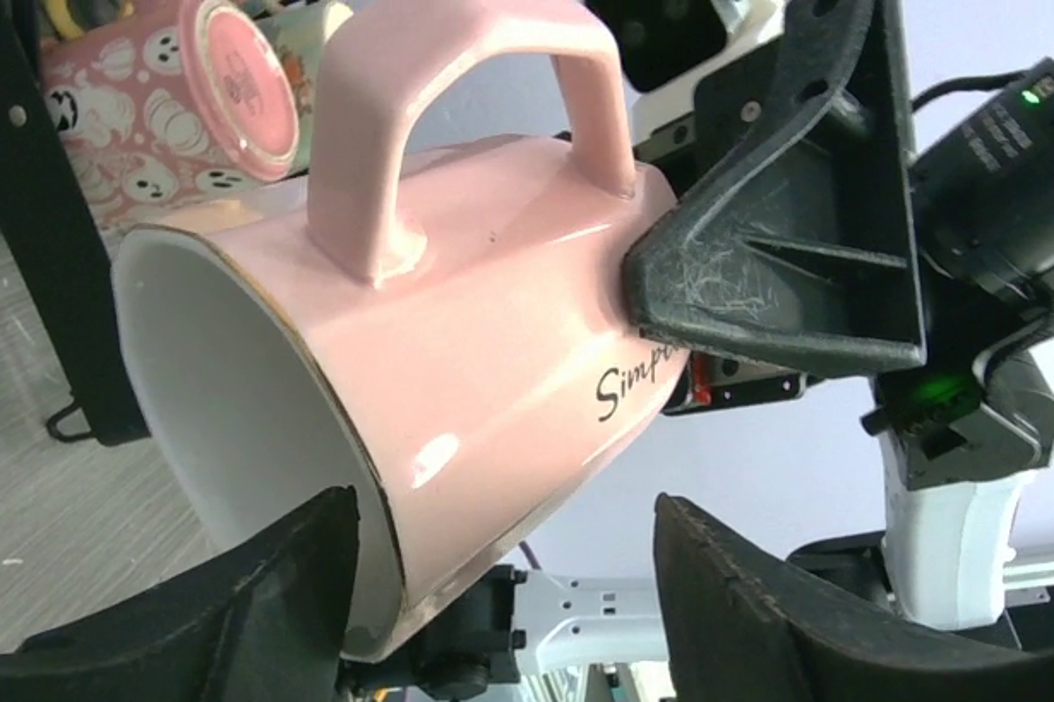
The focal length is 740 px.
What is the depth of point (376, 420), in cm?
9.7
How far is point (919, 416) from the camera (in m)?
0.29
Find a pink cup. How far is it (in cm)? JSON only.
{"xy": [170, 98], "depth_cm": 31.2}
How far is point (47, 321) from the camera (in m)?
0.34
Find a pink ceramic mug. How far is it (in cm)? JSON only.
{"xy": [381, 343], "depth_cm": 9.9}
